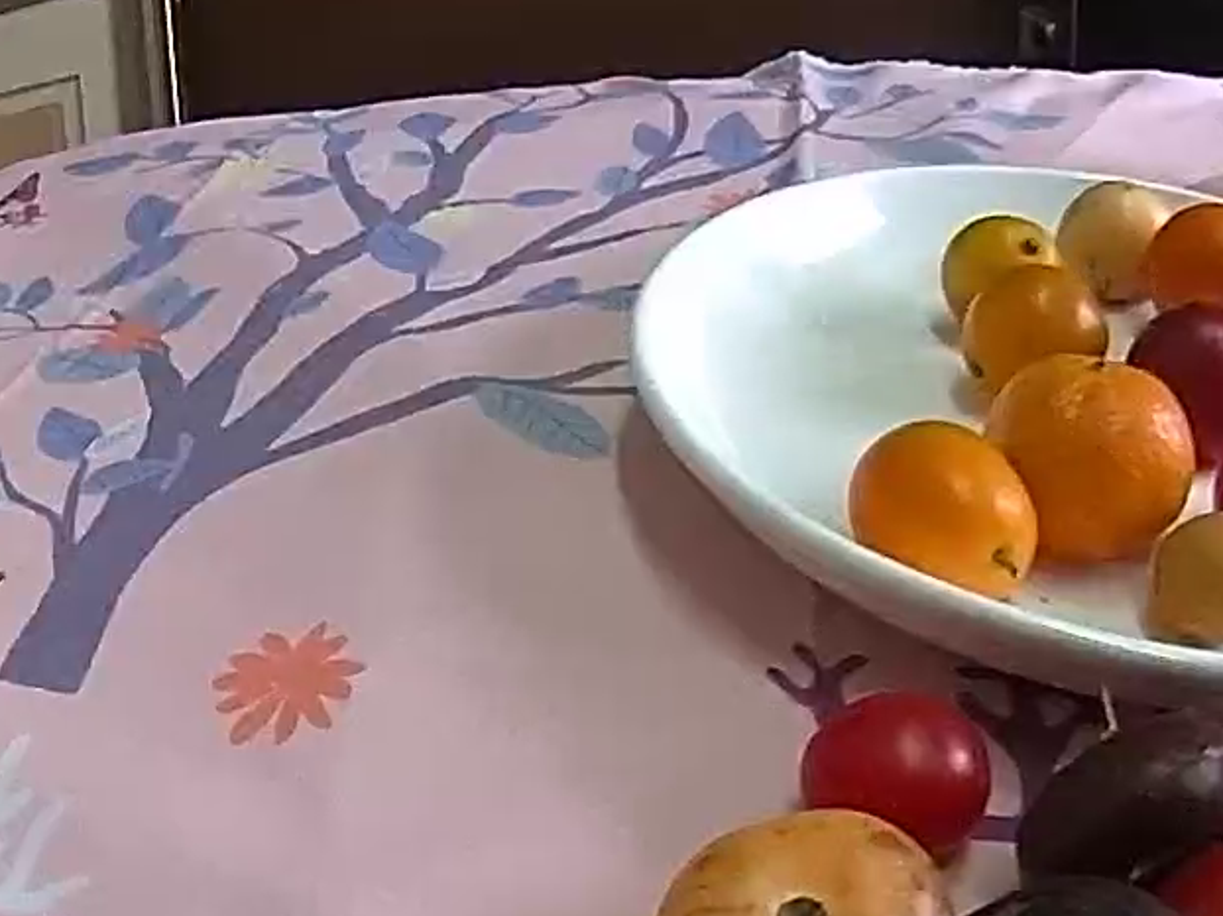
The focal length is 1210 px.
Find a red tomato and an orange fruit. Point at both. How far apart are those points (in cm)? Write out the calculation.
Red tomato: pixel (901, 759), depth ≈ 19.1 cm
Orange fruit: pixel (1098, 441), depth ≈ 23.1 cm
Gap across the image ≈ 7.8 cm
Depth gap = 23.1 - 19.1 = 4.0 cm
Distance = √(gap across the image² + depth gap²) = √(7.8² + 4.0²) = 8.8 cm
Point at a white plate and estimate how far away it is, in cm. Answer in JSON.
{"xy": [791, 333], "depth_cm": 32.8}
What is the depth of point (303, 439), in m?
0.321
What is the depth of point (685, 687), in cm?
23.8
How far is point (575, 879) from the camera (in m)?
0.204
